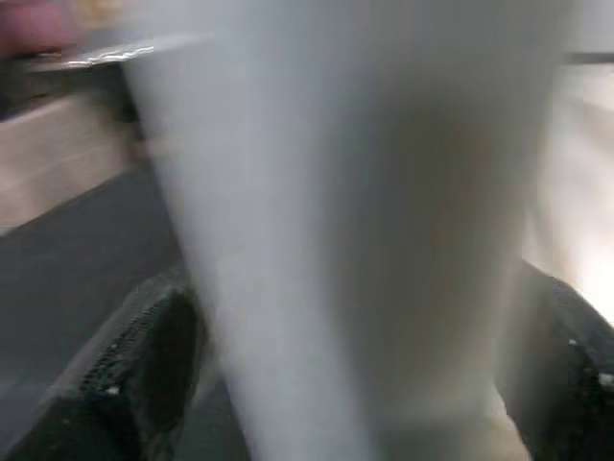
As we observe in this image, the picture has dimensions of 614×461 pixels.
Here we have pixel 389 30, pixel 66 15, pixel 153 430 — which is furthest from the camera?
pixel 66 15

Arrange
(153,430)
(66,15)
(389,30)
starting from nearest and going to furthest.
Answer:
(389,30), (153,430), (66,15)

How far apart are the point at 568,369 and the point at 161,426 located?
0.072 m

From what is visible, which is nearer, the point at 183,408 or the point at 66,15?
the point at 183,408

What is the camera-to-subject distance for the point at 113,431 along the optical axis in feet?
0.210

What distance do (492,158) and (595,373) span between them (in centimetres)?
3.8

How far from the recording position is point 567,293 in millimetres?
70

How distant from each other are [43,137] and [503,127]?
104.5 cm

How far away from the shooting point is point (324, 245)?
6.5cm

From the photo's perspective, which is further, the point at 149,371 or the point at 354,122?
the point at 149,371

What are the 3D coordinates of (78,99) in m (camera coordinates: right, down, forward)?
(-0.502, -0.279, 0.854)

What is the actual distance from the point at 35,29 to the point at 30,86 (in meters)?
0.121

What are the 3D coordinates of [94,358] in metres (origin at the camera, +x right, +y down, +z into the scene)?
(-0.036, 0.022, 0.066)

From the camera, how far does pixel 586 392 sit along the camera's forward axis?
0.206ft

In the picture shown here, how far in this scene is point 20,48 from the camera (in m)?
0.832

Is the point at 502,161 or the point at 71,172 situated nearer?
the point at 502,161

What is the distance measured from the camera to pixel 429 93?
4.8 centimetres

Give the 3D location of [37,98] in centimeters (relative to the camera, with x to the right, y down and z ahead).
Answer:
(-59.9, -28.5, 86.7)

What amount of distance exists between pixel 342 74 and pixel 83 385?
0.061 meters

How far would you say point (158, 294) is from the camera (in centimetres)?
7.9

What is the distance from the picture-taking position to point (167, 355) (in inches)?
3.04

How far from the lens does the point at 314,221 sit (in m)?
0.067

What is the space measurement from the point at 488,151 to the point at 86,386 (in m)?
0.075
